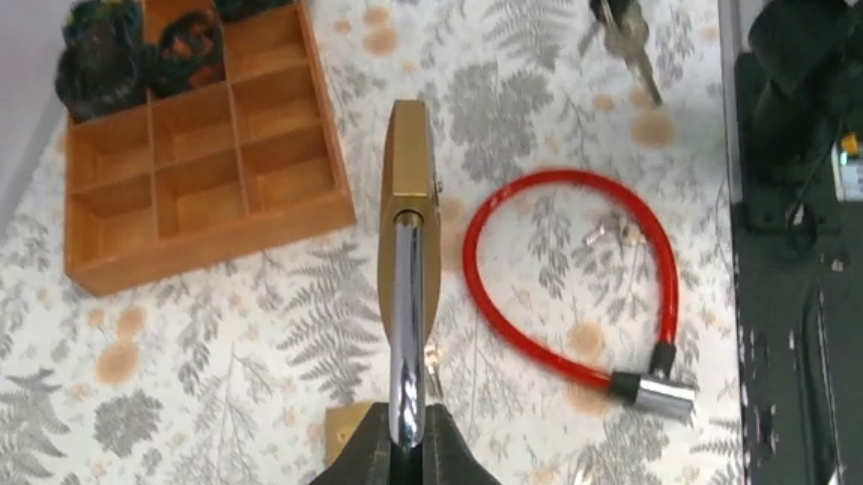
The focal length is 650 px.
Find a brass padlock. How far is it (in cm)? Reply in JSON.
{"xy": [411, 153], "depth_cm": 15.0}
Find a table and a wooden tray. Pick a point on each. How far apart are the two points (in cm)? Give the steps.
Table: at (214, 401), depth ≈ 54.6 cm
Wooden tray: at (214, 247), depth ≈ 58.1 cm
Offset in the image plane ≈ 13.6 cm
Depth offset = 58.1 - 54.6 = 3.5 cm
Distance = sqrt(offset in the image plane^2 + depth offset^2) = sqrt(13.6^2 + 3.5^2) = 14.0 cm
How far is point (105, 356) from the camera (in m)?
0.580
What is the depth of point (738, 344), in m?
0.501
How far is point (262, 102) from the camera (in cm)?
66.2
